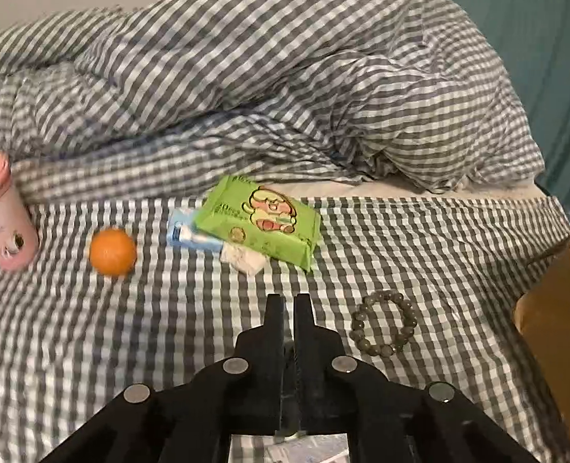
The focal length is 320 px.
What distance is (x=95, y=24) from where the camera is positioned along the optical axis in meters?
0.376

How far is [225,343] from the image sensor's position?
0.285m

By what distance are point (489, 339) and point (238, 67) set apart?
422 mm

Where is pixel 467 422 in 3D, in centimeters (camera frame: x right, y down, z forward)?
(4.1, 4.4, 5.4)

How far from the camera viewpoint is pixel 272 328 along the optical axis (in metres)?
0.100

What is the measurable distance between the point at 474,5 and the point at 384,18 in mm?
1322

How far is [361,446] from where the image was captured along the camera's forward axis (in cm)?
5.3

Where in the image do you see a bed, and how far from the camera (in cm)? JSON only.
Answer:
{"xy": [143, 359], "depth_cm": 25.8}

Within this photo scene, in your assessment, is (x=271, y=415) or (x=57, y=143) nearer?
(x=271, y=415)

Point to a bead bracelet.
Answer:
(383, 324)

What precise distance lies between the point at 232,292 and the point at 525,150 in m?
0.569

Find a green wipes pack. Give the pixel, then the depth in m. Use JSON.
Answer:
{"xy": [264, 226], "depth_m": 0.344}

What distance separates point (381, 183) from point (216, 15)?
0.363 metres

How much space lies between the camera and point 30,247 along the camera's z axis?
32.0cm

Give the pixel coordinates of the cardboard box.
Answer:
[564,334]

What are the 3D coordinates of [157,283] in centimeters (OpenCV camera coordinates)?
(-14.0, 5.8, 32.6)

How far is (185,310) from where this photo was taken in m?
0.306

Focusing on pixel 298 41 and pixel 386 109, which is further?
pixel 386 109

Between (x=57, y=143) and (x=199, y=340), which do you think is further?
(x=57, y=143)

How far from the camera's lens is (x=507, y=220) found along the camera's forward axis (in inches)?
17.08

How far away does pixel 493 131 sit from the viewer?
44.6 centimetres
